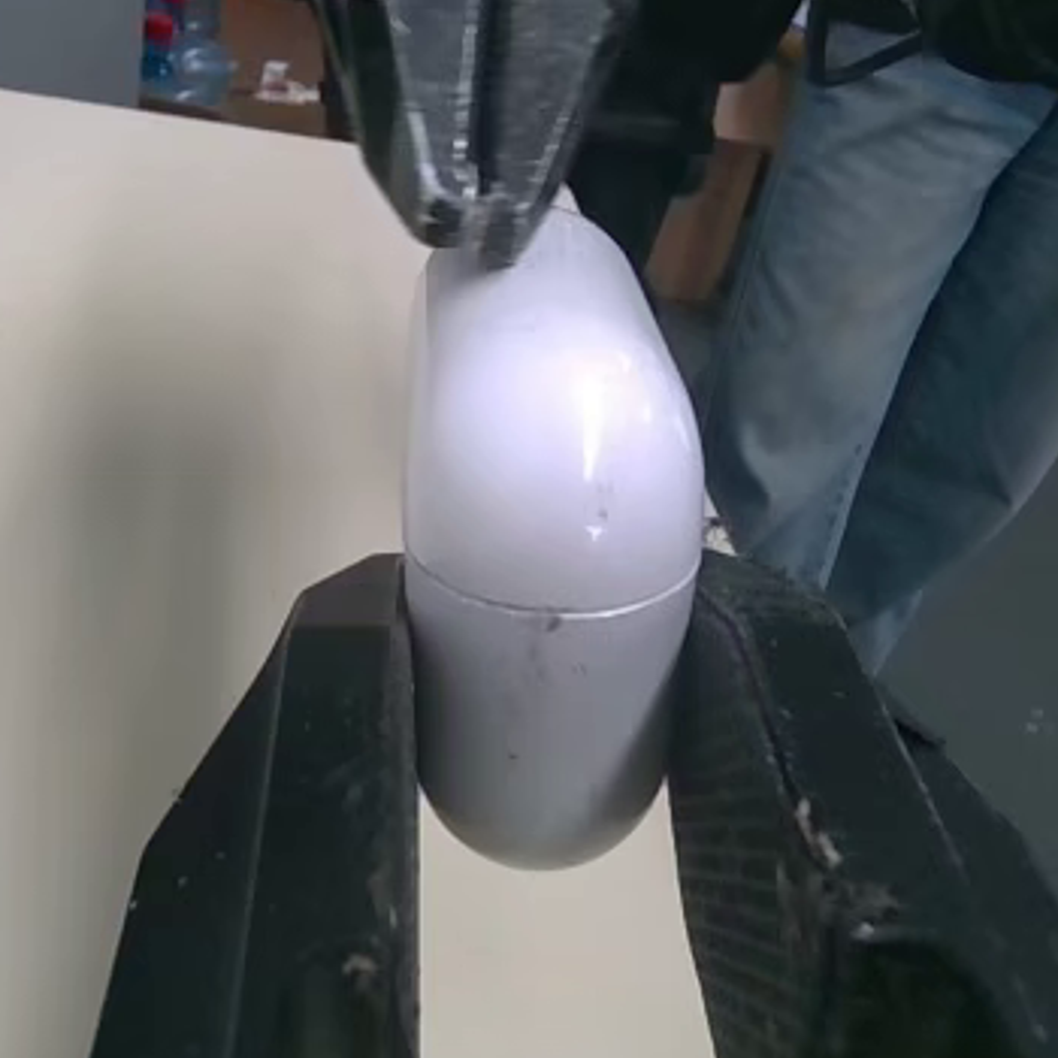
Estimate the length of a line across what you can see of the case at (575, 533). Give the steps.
True size ≈ 2.0 cm
Opposite edges: (403, 533), (702, 533)
Apparent size = 702 - 403 = 299 px
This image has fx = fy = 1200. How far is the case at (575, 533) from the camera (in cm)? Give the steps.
Distance = focal length × true size / apparent size = 1200 × 2.0 / 299 = 8.0 cm
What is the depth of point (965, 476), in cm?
101.0
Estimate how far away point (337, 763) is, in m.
0.068
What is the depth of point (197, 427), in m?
0.316
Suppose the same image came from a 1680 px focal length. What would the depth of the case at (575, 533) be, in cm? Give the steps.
Distance = focal length × true size / apparent size = 1680 × 2.0 / 299 = 11.2 cm
